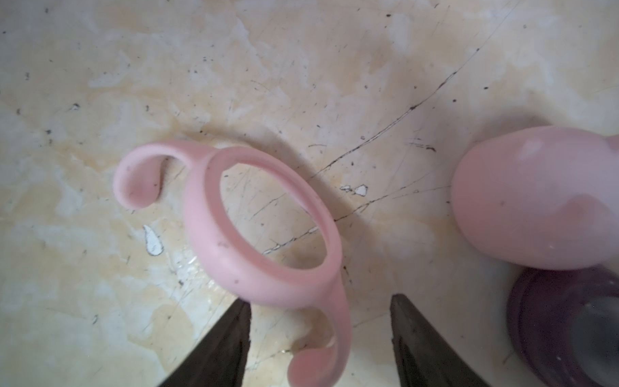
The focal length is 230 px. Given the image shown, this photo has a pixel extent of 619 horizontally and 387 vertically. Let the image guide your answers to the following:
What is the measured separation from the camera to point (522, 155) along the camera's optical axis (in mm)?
96

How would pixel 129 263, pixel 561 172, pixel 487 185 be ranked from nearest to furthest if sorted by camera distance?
pixel 561 172, pixel 487 185, pixel 129 263

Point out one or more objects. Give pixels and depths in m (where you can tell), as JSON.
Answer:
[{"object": "purple collar", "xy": [572, 331], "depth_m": 0.109}, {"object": "pink cap", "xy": [541, 200], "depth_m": 0.090}, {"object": "pink handle ring", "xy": [268, 285]}]

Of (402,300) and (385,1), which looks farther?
(385,1)

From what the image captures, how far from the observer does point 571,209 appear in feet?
0.272

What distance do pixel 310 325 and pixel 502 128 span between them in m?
0.158

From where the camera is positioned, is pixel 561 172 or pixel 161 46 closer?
pixel 561 172

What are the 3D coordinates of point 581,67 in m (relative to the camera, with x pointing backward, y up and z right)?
(-0.137, 0.075, 0.174)

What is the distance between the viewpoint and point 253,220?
0.429 ft

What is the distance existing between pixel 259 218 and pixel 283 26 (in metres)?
0.107

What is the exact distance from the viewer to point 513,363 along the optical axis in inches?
5.07

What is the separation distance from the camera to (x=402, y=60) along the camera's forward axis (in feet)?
0.445

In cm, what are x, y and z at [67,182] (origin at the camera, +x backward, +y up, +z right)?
(-13.1, 0.6, -13.3)

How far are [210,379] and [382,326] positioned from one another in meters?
0.095

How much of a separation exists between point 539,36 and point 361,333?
0.204 m

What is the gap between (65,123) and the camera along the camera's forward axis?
0.132 metres

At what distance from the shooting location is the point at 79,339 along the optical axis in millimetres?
128

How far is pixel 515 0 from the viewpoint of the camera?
13.8cm
